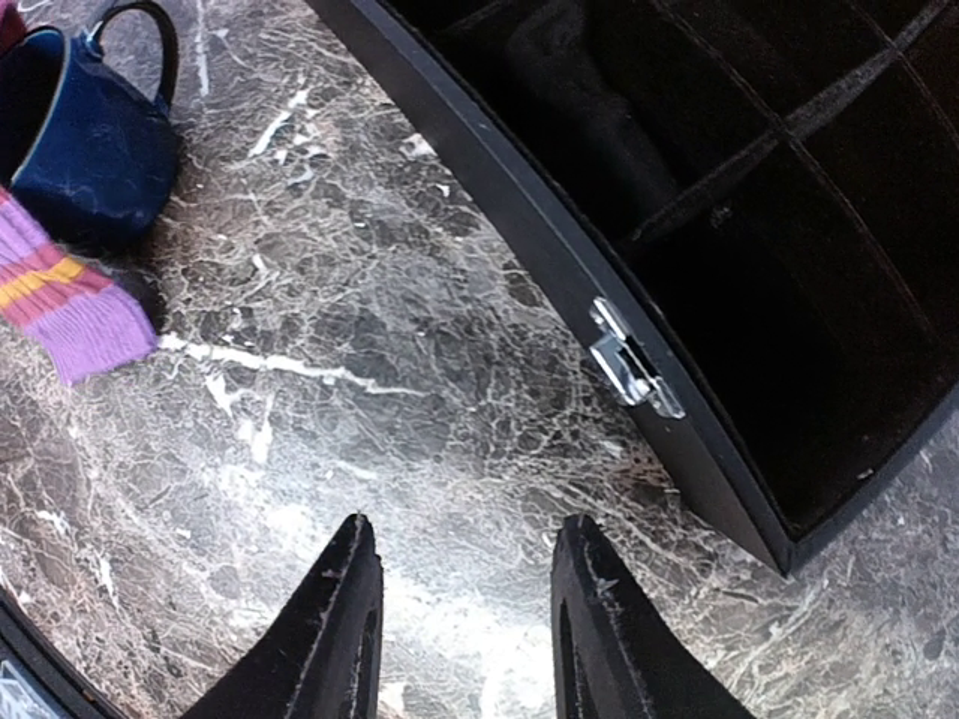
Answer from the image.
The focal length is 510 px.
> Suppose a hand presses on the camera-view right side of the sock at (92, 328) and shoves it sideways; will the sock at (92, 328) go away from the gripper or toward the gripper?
Away from the gripper.
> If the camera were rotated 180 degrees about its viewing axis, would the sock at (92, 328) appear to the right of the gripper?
Yes.
